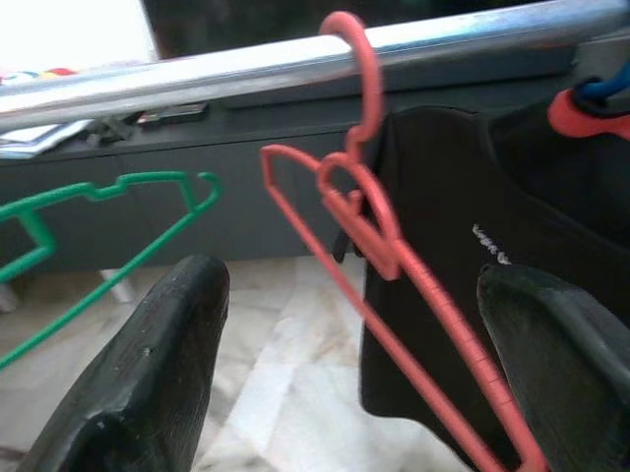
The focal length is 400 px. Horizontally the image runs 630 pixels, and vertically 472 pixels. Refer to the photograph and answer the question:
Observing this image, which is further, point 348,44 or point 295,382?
point 295,382

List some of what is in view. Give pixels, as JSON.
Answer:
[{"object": "red hanger", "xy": [394, 256]}]

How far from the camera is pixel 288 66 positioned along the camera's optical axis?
0.171 m

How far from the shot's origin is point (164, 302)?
73 millimetres

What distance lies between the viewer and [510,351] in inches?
3.44

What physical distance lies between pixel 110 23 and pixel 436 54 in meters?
1.148

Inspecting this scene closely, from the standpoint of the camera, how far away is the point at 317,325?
106.0 centimetres

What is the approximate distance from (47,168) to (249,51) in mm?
883

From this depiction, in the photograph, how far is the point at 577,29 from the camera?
0.168 meters

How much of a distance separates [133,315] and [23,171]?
1.008m

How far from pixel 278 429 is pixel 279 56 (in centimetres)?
84.6

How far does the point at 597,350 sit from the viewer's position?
63mm

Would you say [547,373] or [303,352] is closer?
[547,373]

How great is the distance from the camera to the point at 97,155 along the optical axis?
835mm

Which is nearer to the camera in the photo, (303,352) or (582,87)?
(582,87)

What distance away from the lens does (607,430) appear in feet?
0.199

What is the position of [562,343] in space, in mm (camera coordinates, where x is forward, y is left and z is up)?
(69, -42, -18)

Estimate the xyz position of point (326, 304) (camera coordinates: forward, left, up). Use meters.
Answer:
(1.117, -0.021, -0.186)
